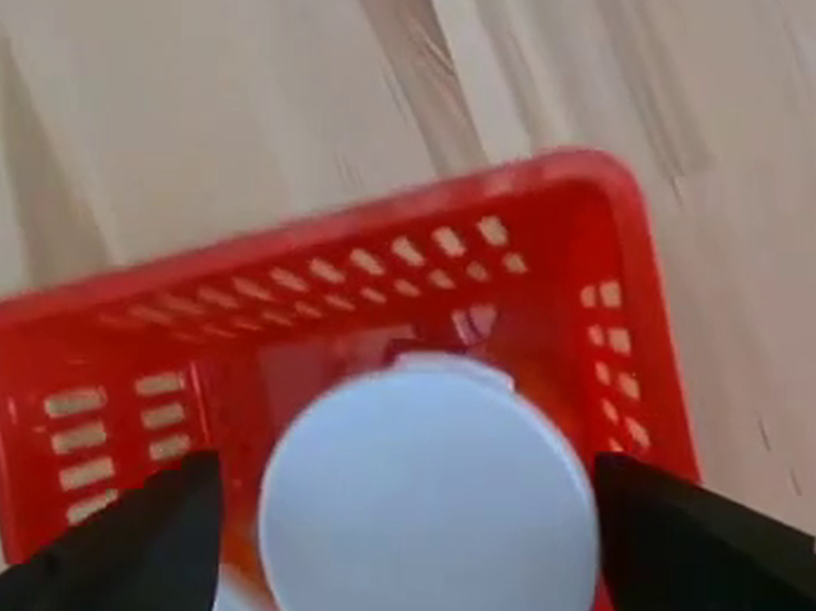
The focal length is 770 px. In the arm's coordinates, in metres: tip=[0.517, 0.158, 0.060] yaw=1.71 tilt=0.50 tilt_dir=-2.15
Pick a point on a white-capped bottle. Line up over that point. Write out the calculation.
White-capped bottle: at (431, 522)
Going straight down, the gripper lands at: (417, 480)
Gap right in the picture: about 0.006 m
Gap up in the picture: about -0.002 m
Picture right, in the arm's axes = (cos(yaw), sin(yaw)) = (cos(1.71), sin(1.71)) = (-0.139, 0.990)
Picture up, in the arm's axes = (-sin(yaw), cos(yaw)) = (-0.990, -0.139)
Move = gap right * picture right + gap up * picture up = 0.006 * (-0.139, 0.990) + (-0.002) * (-0.990, -0.139) = (0.001, 0.006) m
Target = tip + move = (0.517, 0.158) + (0.001, 0.006) = (0.518, 0.164) m
Distance to move = sqrt(0.001^2 + 0.006^2) = 0.006 m
Lined up before moving (within 0.02 m)? 0.006 < 0.02, so yes
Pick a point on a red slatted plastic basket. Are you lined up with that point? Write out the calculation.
Red slatted plastic basket: at (52, 372)
Going straight down, the gripper lands at: (417, 480)
Gap right in the picture: about -0.081 m
Gap up in the picture: about 0.012 m
Picture right, in the arm's axes = (cos(yaw), sin(yaw)) = (cos(1.71), sin(1.71)) = (-0.139, 0.990)
Picture up, in the arm's axes = (-sin(yaw), cos(yaw)) = (-0.990, -0.139)
Move = gap right * picture right + gap up * picture up = -0.081 * (-0.139, 0.990) + 0.012 * (-0.990, -0.139) = (-0.001, -0.082) m
Target = tip + move = (0.517, 0.158) + (-0.001, -0.082) = (0.516, 0.076) m
Distance to move = sqrt((-0.001)^2 + (-0.082)^2) = 0.082 m
Lined up (within 0.02 m)? 0.082 >= 0.02, so no
